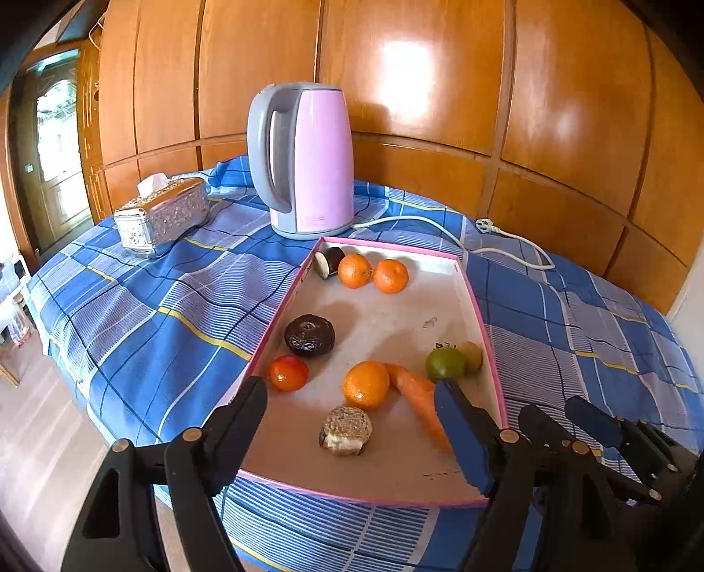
In this image, the depth of the pink-rimmed tray seen at (387, 317) is roughly 11 inches.
From the viewpoint of this photo, the yellowish fruit seen at (472, 357) is 8 inches away.
The photo places the pink kettle seen at (304, 159) at a depth of 13 inches.
The real-world distance between the red tomato seen at (288, 373) and the silver tissue box seen at (163, 216) is approximately 15 inches.
The red tomato seen at (288, 373) is at a depth of 8 inches.
The carrot seen at (418, 405) lies at roughly 7 inches from the camera.
